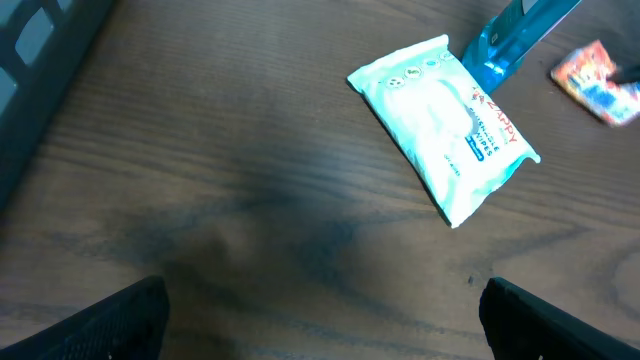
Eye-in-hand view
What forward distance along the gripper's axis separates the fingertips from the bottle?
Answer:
Looks like 0.173 meters.
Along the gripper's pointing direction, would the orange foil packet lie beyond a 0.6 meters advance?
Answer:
No
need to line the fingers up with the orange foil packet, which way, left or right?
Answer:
From what I can see, right.
